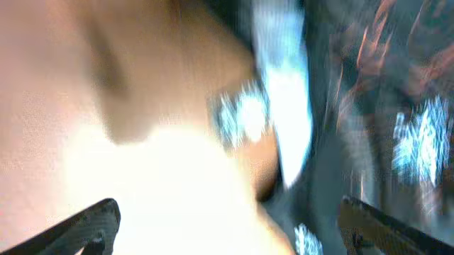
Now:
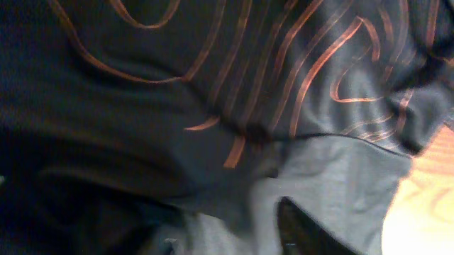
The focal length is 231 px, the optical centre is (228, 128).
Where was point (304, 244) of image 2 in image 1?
on the gripper
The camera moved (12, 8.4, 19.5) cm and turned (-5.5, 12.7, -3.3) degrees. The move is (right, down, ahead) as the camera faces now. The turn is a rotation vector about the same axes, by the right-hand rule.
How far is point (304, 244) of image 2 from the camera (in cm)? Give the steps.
Match in image 1: it moves with the camera, so can't triangulate
Estimated depth ≈ 6.3 cm
